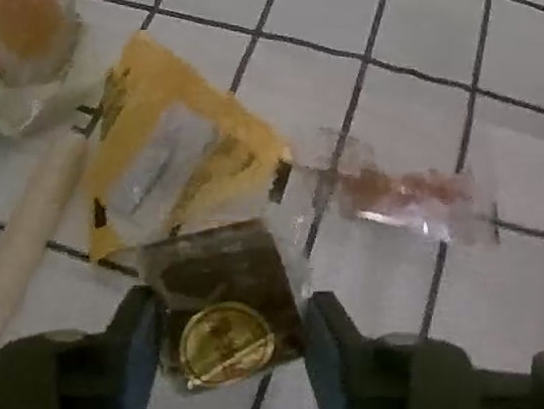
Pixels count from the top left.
(1) Rotate the picture 90 degrees clockwise: which edge, top or bottom, is the yellow packet at [180, 154] now closer to?
Solution: Top.
(2) To slide the yellow packet at [180, 154] away from the centre of the photo, which side of it should I push, left or right?
Solution: Right.
(3) If objects in the photo were listed from top to bottom, which of the gold coin at [225, 342] or the yellow packet at [180, 154] would come earlier?
Solution: The yellow packet.
